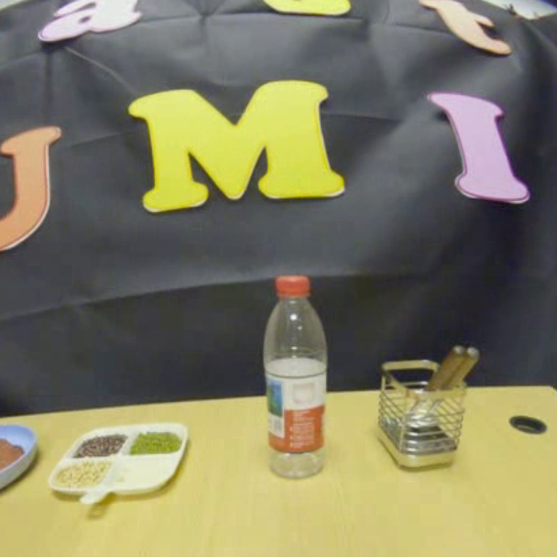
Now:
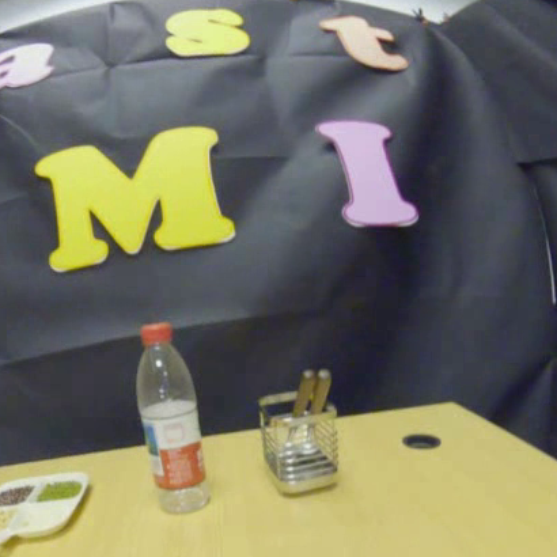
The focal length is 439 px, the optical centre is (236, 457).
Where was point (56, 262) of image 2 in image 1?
[150, 202]
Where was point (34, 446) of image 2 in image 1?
[122, 389]
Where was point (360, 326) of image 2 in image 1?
[466, 297]
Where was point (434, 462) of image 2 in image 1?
[542, 448]
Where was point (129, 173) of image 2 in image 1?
[233, 119]
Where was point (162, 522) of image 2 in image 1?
[274, 487]
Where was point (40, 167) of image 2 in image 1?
[134, 107]
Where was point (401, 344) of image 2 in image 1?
[502, 319]
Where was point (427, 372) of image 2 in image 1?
[524, 350]
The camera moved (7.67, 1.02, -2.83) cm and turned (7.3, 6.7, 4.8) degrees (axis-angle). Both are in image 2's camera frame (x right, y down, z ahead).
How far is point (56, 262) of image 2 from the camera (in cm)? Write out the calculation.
In image 1: (150, 202)
Lens distortion: too large to triangulate
Depth by eye ≈ 70.4 cm
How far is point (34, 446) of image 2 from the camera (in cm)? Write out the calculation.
In image 1: (122, 389)
Lens distortion: too large to triangulate
Depth by eye ≈ 81.8 cm
